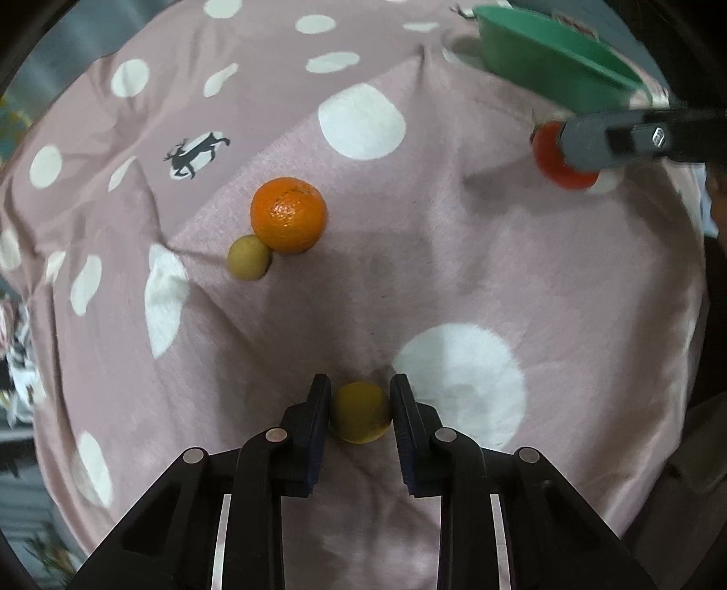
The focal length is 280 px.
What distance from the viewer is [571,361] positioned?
0.115 m

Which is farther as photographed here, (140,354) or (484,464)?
(140,354)

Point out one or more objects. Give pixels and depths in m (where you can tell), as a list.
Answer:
- small tan fruit (249, 263): 0.144 m
- green bowl (545, 59)
- small yellow fruit (360, 413): 0.105 m
- pink dotted cloth (455, 254): 0.143 m

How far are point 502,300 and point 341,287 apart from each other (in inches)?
3.36

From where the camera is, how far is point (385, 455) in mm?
117

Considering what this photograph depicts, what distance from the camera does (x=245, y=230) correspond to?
6.32 inches

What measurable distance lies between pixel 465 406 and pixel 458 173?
13.8 centimetres

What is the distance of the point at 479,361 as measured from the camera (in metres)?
0.124

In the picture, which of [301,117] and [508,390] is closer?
[508,390]

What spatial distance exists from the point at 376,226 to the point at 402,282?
39 mm

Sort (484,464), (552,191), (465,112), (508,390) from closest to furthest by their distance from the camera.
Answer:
(484,464) → (508,390) → (552,191) → (465,112)

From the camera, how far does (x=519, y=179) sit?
0.151m

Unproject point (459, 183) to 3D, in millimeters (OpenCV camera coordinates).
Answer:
(61, -79, 154)

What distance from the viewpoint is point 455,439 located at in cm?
7.4

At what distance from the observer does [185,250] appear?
14.6 centimetres

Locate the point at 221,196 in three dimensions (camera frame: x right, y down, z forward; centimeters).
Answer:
(-8.9, -7.1, 15.1)

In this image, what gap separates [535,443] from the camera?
0.106m

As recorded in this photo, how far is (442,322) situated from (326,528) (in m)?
0.108
